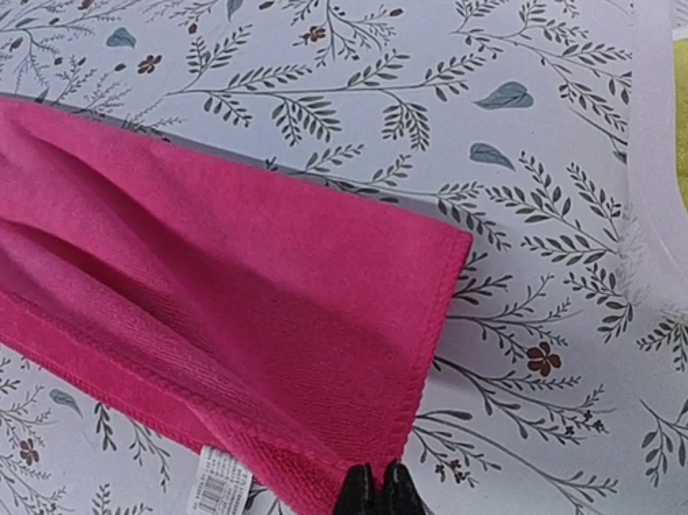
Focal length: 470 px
viewer distance to the point at (438, 61): 23 cm
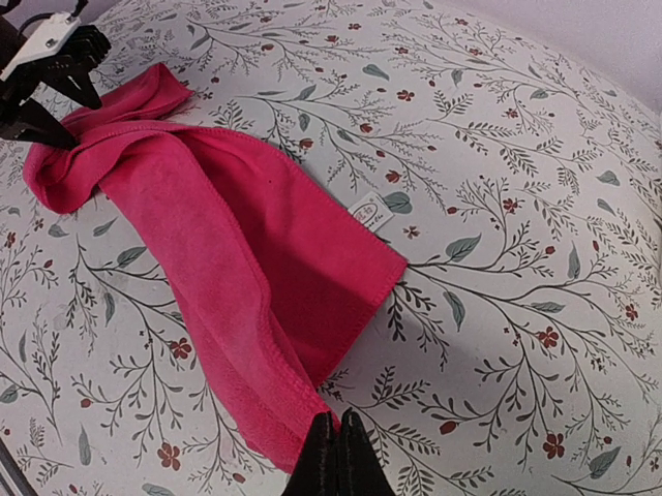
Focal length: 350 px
viewer distance to the point at (375, 467): 6 cm
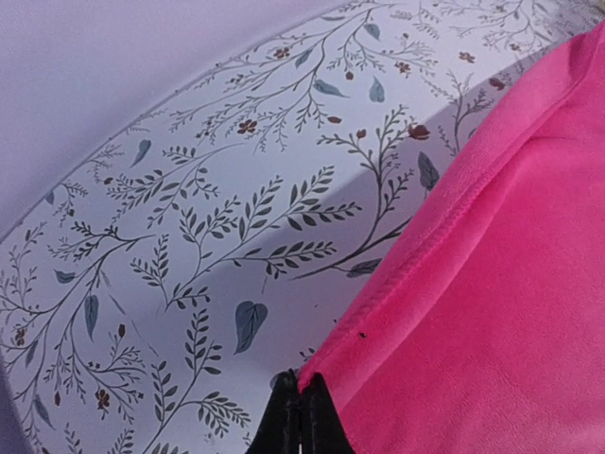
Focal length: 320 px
viewer distance to the point at (192, 285): 19 cm
